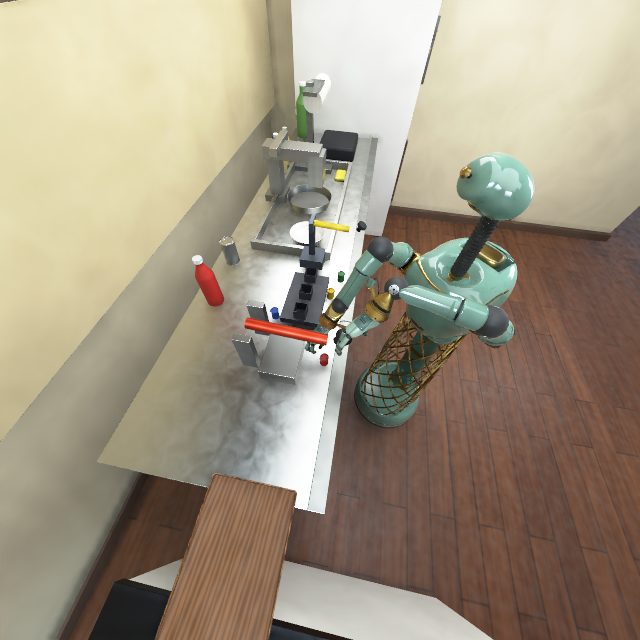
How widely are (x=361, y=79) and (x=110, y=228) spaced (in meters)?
1.912

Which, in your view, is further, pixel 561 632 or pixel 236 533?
pixel 561 632

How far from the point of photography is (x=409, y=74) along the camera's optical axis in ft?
5.907

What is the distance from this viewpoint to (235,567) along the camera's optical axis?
2.190 ft

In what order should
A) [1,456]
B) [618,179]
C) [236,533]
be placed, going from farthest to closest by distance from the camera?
[618,179] > [1,456] > [236,533]

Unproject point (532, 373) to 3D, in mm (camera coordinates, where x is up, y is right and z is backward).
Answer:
(-396, 1573, -1977)

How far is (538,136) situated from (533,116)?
18.6 cm

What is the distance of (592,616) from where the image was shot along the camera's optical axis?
126.2 cm

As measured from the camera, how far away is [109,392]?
4.072ft

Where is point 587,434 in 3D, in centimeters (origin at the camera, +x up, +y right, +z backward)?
(-74.5, 174.0, -173.7)

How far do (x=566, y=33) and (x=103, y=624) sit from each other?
12.049 feet

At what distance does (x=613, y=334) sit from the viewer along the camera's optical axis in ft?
7.208

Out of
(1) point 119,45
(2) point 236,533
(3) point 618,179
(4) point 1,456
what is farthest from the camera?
(3) point 618,179

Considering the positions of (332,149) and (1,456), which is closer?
(1,456)

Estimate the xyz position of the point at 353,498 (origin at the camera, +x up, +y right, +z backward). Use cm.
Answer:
(-100.7, 18.9, -150.7)

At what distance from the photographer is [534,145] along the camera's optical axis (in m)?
2.373

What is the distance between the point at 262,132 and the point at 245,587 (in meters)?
3.008

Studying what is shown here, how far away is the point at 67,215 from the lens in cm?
87.9

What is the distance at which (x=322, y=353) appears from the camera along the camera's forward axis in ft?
3.343

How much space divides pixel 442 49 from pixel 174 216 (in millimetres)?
2332

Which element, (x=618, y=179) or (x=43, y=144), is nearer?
(x=43, y=144)

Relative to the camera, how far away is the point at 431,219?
10.020 feet

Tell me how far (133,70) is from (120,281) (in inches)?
31.94
